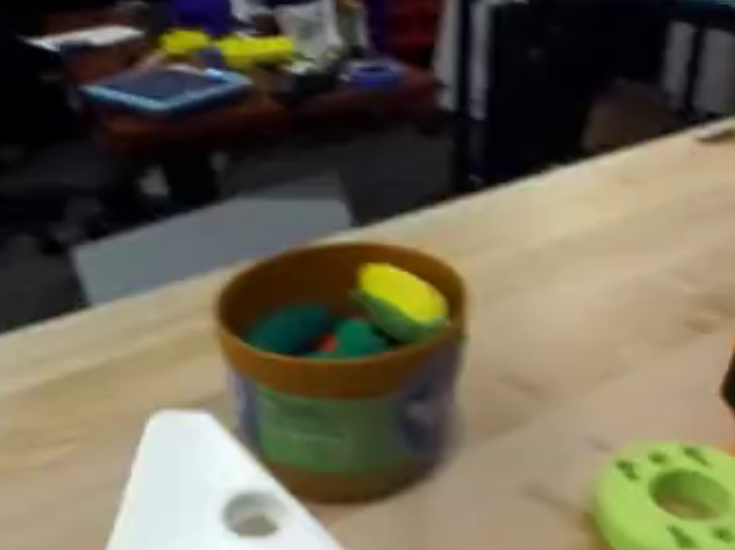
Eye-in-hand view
[request] What's the camera depth reading for the bucket at column 346, row 419? Use millimeters.
[reply] 405 mm.
[request] Before the grasp: does the bucket at column 346, row 419 fit within a 53 mm grip aperture?
[reply] No.
